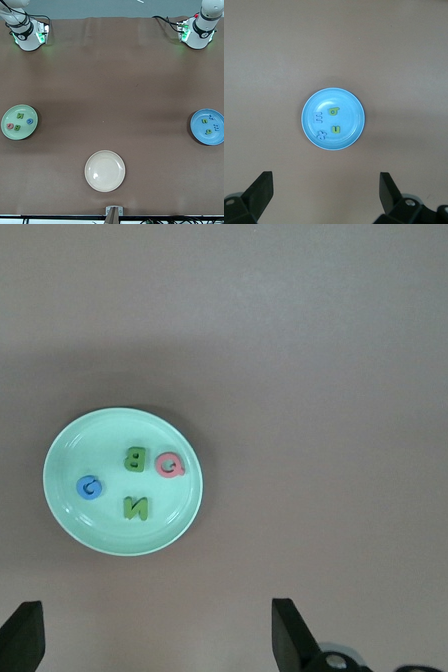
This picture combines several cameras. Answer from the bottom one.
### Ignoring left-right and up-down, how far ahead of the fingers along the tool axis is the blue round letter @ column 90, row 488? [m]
0.338 m

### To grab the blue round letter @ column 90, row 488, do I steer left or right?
Left

